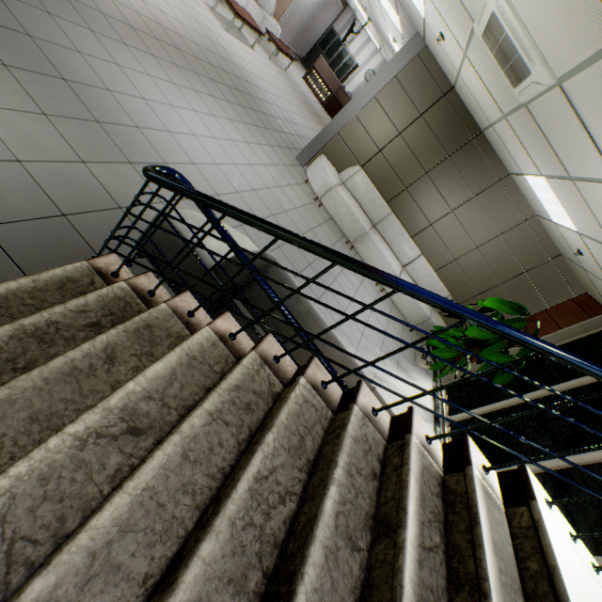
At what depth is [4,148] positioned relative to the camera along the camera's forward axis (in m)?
2.24

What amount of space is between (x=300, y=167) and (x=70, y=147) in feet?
17.6

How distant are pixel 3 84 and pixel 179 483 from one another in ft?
11.4

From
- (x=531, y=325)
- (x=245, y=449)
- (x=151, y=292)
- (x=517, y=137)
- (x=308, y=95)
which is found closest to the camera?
(x=245, y=449)

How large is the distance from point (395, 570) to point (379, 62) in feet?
66.3

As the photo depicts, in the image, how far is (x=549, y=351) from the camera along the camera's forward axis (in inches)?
52.2

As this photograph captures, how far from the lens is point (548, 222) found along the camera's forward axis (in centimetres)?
554

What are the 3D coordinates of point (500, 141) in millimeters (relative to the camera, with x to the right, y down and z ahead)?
(3414, -2723, 5141)

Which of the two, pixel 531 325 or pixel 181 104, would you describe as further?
pixel 531 325

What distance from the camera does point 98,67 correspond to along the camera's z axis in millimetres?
3520

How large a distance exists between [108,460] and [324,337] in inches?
56.4

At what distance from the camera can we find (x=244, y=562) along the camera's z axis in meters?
1.05

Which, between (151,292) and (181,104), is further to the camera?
(181,104)

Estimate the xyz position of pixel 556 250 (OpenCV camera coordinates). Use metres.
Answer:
(5.28, -1.04, 6.23)

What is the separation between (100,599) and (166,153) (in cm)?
399

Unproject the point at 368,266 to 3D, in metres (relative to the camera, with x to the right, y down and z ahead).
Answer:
(0.33, -0.17, 1.49)

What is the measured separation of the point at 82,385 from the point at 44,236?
54.1 inches

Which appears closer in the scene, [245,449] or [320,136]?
[245,449]

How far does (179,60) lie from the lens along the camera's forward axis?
5234mm

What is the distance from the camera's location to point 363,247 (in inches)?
265

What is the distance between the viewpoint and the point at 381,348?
5.48 metres

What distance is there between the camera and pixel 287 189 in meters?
5.95

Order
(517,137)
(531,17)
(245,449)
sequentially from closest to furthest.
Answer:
(245,449), (531,17), (517,137)
